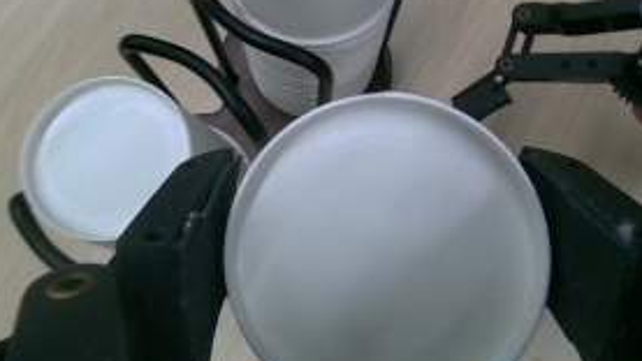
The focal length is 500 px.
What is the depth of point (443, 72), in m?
0.325
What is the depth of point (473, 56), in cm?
32.8
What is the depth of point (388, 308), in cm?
8.2
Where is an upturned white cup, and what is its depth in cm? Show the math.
Pixel: (388, 251)
Opposite edges: (225, 258), (550, 258)
Size in pixels = 550 - 225 = 325 px
Actual size ≈ 5.4 cm
Distance = focal length · actual size / size in pixels = 500 · 5.4 / 325 = 8.3 cm
